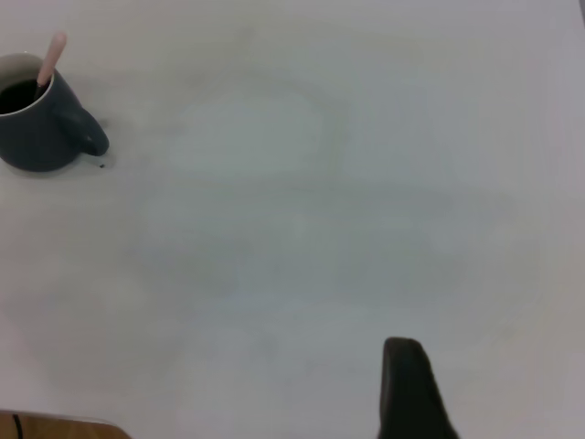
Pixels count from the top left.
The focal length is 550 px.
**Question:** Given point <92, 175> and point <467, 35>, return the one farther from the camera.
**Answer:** point <467, 35>

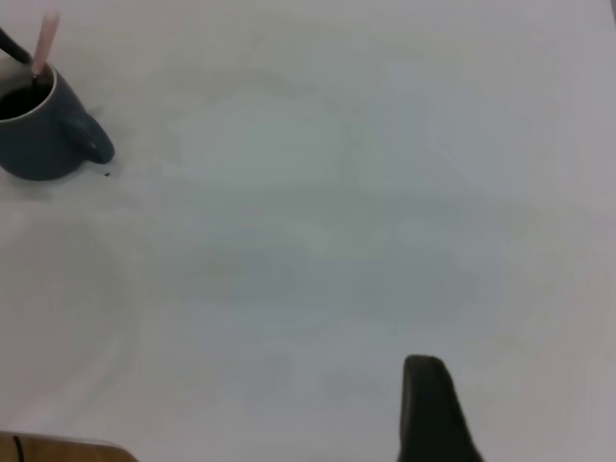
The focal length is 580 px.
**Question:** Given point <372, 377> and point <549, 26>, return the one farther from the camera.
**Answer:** point <549, 26>

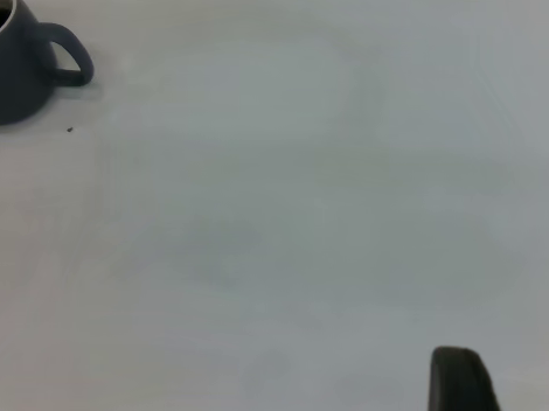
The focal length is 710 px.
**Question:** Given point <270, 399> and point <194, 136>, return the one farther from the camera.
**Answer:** point <194, 136>

